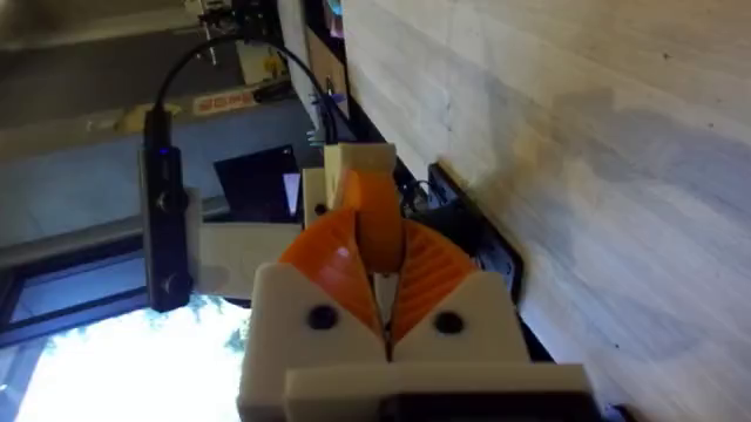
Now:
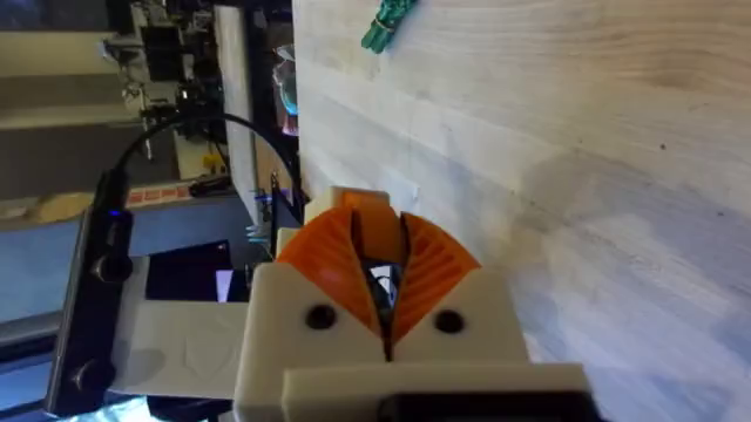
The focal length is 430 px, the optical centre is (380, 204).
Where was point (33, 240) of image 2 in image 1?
[125, 148]
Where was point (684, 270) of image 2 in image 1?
[675, 178]
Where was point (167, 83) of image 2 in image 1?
out of view
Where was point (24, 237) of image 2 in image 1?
[117, 145]
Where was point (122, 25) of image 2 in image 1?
out of view
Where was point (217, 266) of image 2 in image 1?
[283, 171]
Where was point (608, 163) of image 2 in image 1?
[616, 72]
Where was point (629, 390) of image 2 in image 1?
[622, 285]
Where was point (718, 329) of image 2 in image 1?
[698, 234]
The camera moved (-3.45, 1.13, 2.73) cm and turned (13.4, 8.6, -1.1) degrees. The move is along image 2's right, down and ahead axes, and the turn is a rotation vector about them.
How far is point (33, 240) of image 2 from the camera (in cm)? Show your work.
Match in image 1: (125, 148)
Lens distortion: small
With the camera's turn undone = (125, 148) rotated by (-13.4, -8.6, 1.1) degrees = (30, 243)
Disparity in x = 30 - 33 = -3 px, too small to triangulate
Depth by eye ≈ 240.7 cm
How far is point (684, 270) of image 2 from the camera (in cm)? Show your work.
Match in image 1: (675, 178)
Lens distortion: small
With the camera's turn undone = (675, 178) rotated by (-13.4, -8.6, 1.1) degrees = (591, 282)
Disparity in x = 591 - 684 = -93 px
Pixels from centre = 591 - 380 = 211 px
Depth = (focal length · move right - pixels from centre · move ahead) / disparity = (430 · (-3.45) - 211 · 2.73) / (-93) = (-1483.5 - 576.03) / (-93) = -2059.53 / (-93) = 22.1 cm
